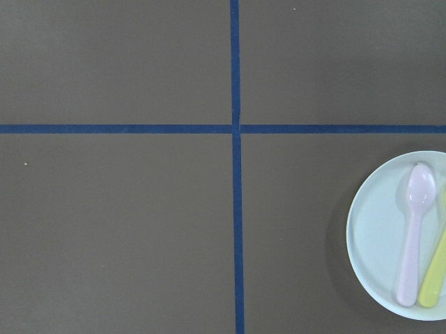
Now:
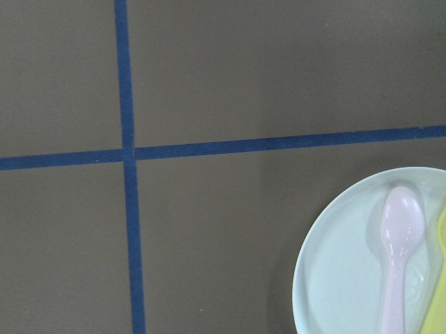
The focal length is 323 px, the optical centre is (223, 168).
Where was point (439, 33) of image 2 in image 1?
out of view
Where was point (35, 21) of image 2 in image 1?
out of view
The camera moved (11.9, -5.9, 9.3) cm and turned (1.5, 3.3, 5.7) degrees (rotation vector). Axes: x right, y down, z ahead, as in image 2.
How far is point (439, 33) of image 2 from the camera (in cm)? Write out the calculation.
Same point in image 1: out of view, so can't triangulate
Depth ≈ 26.8 cm
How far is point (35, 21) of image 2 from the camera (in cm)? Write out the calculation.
Same point in image 1: out of view, so can't triangulate
Depth ≈ 25.7 cm
